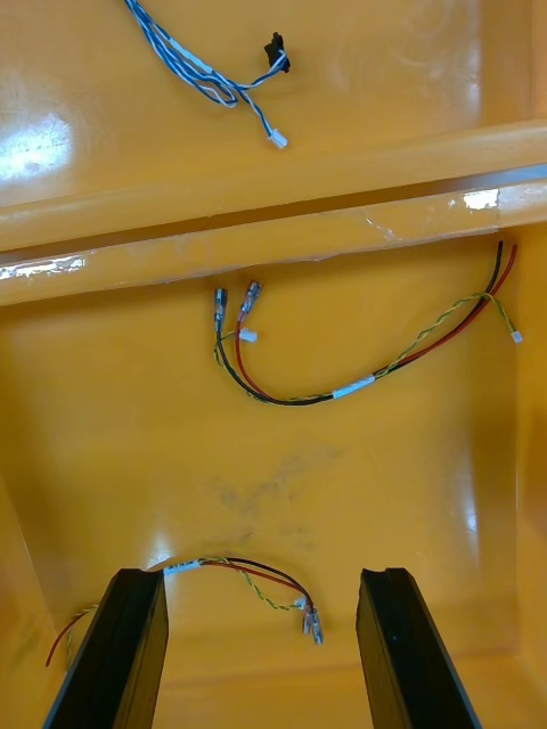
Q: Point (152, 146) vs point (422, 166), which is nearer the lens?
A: point (422, 166)
